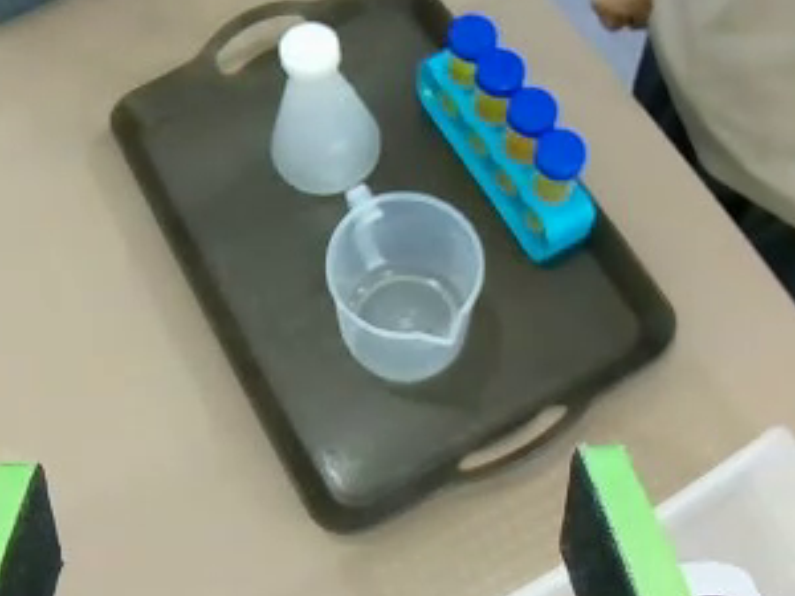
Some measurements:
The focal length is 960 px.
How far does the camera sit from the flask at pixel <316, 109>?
Roughly 0.66 metres

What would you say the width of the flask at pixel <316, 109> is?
Roughly 0.06 metres

